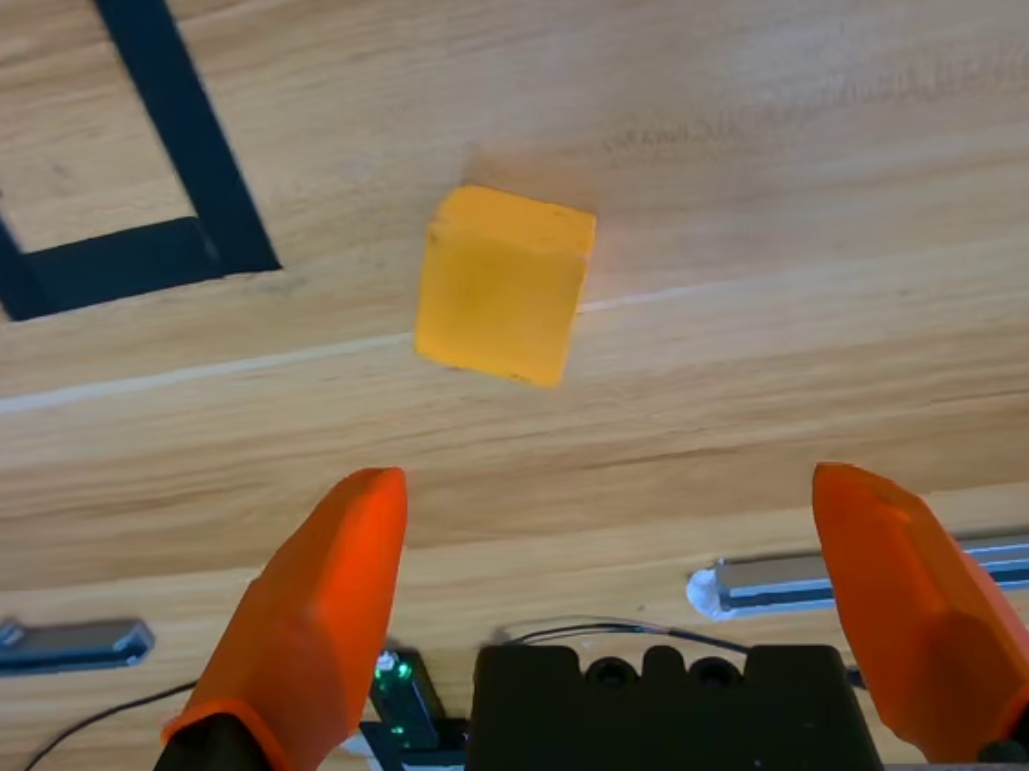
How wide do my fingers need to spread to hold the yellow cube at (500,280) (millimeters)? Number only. 40
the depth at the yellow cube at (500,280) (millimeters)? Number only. 177
